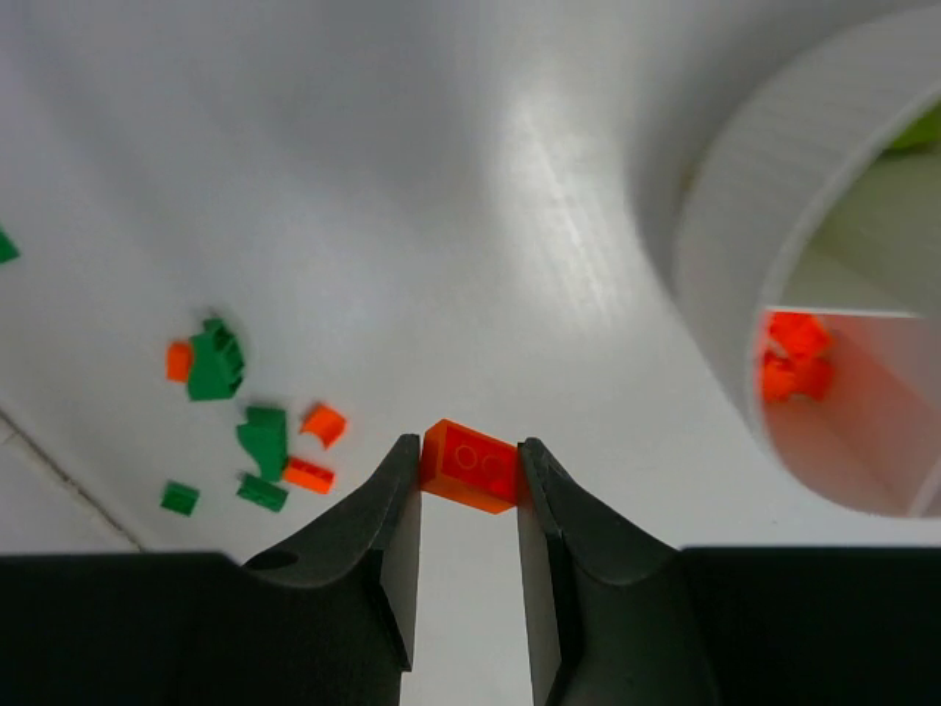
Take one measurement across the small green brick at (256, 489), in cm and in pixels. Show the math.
Physical size ≈ 2.3 cm
Edges: (241, 483), (284, 502)
Size in pixels = √((284 - 241)² + (502 - 483)²) = 47 px
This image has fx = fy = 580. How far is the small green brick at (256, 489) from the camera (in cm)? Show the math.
Depth = focal length · physical size / size in pixels = 580 · 2.3 / 47 = 28.4 cm
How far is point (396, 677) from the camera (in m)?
0.086
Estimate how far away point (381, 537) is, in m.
0.082
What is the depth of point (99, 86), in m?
0.200
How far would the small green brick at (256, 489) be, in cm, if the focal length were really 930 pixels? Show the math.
Depth = focal length · physical size / size in pixels = 930 · 2.3 / 47 = 45.5 cm
